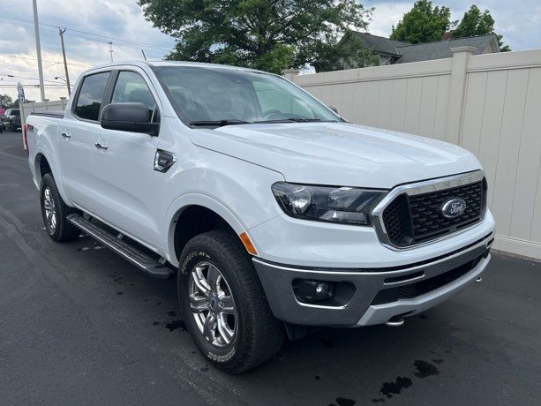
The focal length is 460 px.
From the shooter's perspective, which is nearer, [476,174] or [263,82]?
[476,174]

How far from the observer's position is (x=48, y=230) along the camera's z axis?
19.1 feet

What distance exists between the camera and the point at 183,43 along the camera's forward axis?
23093 millimetres

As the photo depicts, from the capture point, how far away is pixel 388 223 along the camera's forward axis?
237cm

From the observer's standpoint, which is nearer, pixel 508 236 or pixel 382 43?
pixel 508 236

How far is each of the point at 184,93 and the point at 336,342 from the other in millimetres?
2136

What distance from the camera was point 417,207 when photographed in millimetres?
2477

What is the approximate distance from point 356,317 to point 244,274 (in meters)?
0.65

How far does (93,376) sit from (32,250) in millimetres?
3068

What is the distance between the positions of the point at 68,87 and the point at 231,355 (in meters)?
50.8

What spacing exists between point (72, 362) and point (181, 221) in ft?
3.80

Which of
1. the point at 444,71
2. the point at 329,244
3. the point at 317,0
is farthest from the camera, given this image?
the point at 317,0

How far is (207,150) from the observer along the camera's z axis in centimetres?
280

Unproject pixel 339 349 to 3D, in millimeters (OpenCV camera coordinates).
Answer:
(485, 1029, 3221)

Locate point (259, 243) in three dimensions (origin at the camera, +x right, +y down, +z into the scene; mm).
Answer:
(-55, 210, 2400)

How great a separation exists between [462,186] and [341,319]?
115cm

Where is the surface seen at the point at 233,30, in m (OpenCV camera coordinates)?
(-1.81, -8.44, 22.50)

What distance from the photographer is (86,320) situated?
11.8 feet

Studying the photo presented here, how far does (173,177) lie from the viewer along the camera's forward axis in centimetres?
300

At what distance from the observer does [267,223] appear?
237cm

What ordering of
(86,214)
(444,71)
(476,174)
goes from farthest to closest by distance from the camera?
(444,71) → (86,214) → (476,174)

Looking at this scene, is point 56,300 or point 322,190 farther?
point 56,300

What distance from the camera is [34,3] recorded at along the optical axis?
21.3 metres
